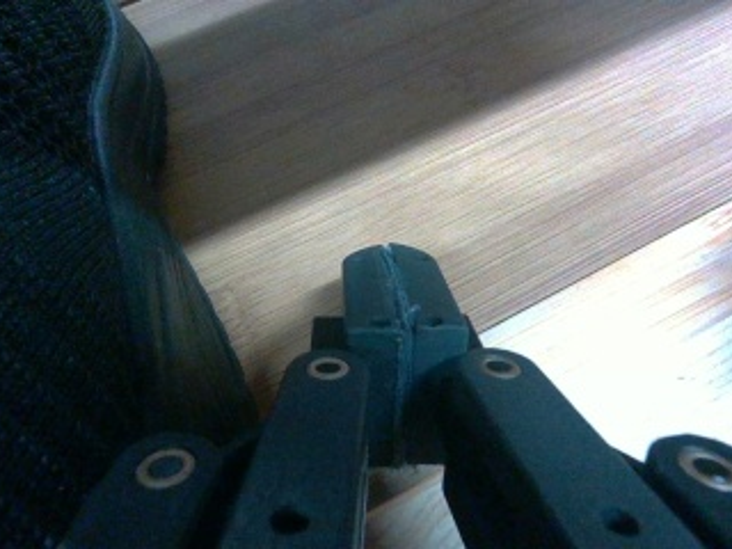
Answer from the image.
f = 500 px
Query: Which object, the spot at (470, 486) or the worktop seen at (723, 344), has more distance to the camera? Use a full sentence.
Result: Seen from the camera, of the spot at (470, 486) and the worktop seen at (723, 344) the further one is the worktop seen at (723, 344).
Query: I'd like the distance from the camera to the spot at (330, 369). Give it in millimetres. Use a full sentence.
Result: The range from the camera to the spot at (330, 369) is 73 millimetres.
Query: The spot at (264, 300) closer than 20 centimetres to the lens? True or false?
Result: true
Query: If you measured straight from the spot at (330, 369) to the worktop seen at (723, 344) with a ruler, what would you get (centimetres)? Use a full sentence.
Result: The segment joining the spot at (330, 369) and the worktop seen at (723, 344) has a length of 9 centimetres.
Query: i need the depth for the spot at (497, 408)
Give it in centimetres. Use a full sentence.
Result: The camera is separated from the spot at (497, 408) by 6 centimetres.
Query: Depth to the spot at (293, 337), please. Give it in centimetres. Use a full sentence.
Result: The spot at (293, 337) lies at roughly 12 centimetres from the camera.
